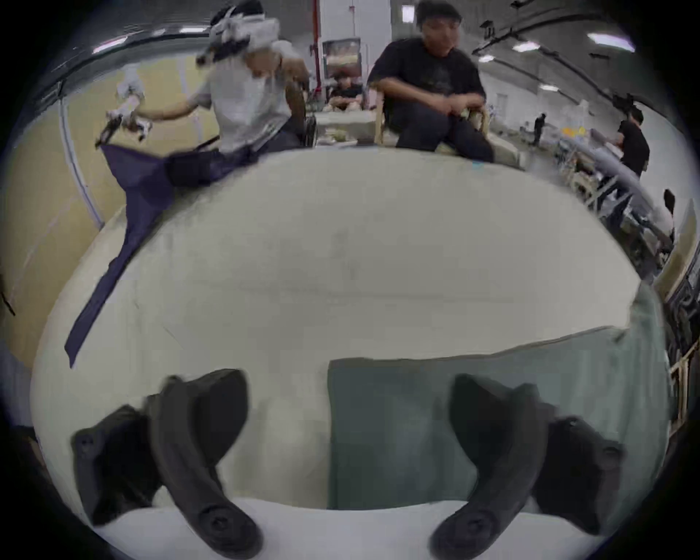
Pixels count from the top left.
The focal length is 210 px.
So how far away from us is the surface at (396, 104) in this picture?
690 millimetres

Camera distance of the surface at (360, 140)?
1138 millimetres

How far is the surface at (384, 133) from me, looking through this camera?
833 millimetres

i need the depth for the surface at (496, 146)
930 millimetres

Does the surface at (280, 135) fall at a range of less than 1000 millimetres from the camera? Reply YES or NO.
YES

